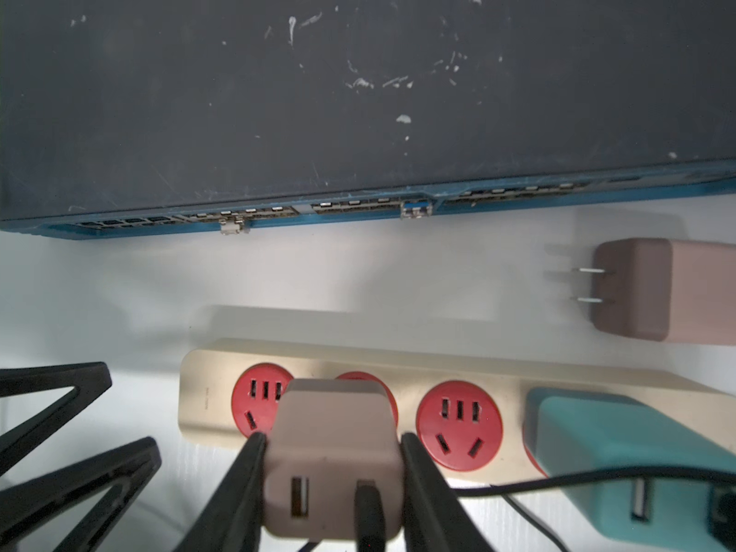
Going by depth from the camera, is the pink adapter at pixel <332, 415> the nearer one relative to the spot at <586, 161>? yes
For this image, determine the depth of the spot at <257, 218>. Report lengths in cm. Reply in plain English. The spot at <257, 218> is at a depth of 16.9 cm.
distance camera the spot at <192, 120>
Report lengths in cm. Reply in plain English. Looking through the camera, the spot at <192, 120> is about 13.8 cm away.
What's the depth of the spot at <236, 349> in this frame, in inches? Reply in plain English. The distance from the camera to the spot at <236, 349> is 6.2 in.
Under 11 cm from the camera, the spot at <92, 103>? no
